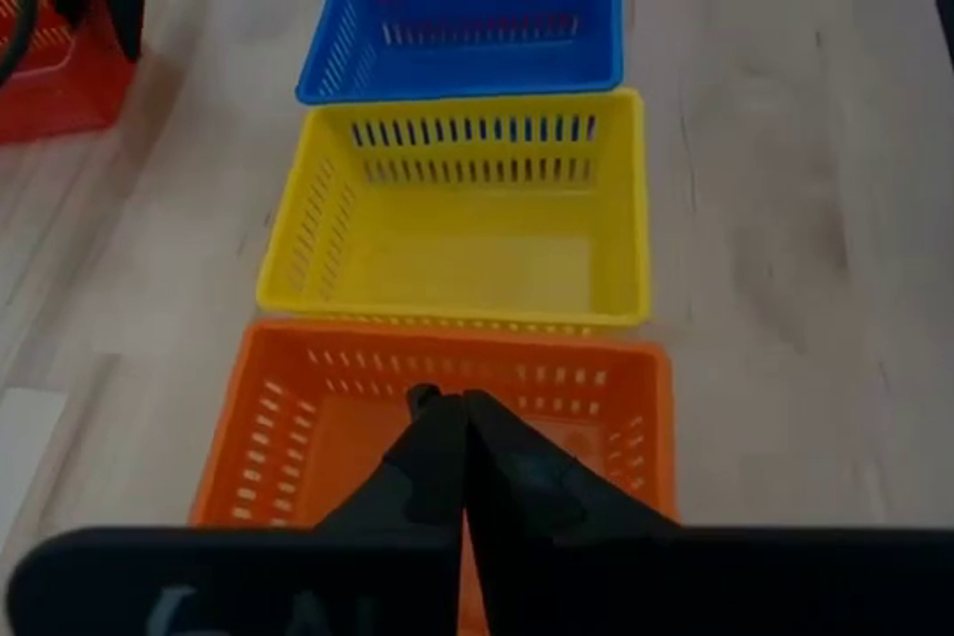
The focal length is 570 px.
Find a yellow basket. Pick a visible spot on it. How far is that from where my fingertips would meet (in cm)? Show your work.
Where the fingertips would meet: pixel (469, 424), depth ≈ 11.0 cm
Yellow basket: pixel (465, 211), depth ≈ 30.5 cm
Ahead = object depth - fingertip depth = 30.5 - 11.0 = 19.5 cm
Right of the fingertips ≈ 1.6 cm
Down from the fingertips ≈ -8.0 cm
Distance = sqrt(ahead^2 + right^2 + down^2) = sqrt(19.5^2 + 1.6^2 + (-8.0)^2) = 21.1 cm
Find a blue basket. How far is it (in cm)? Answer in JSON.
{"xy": [401, 50], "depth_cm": 36.0}
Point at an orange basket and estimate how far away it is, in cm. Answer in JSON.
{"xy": [324, 377], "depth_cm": 25.2}
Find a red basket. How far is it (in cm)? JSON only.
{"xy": [60, 98], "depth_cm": 37.3}
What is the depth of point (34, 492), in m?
0.28
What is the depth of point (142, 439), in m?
0.28
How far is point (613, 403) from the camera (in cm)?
21.7
